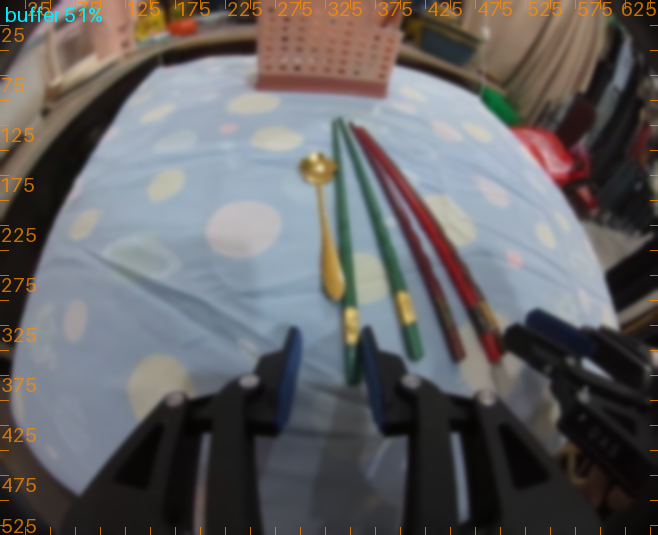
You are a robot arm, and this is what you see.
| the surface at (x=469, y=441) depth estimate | 5.7 cm |
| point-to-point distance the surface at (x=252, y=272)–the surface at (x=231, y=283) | 1.4 cm |
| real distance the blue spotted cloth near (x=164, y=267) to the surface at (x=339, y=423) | 13.2 cm |
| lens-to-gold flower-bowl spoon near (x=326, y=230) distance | 15.9 cm |
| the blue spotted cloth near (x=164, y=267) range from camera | 13.1 cm |
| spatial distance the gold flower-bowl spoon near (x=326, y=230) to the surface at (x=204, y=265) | 7.8 cm |
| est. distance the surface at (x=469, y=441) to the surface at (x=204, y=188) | 20.9 cm |
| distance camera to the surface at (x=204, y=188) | 16.6 cm |
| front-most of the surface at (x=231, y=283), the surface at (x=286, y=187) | the surface at (x=231, y=283) |
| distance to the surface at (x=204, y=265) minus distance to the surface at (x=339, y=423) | 3.0 cm |
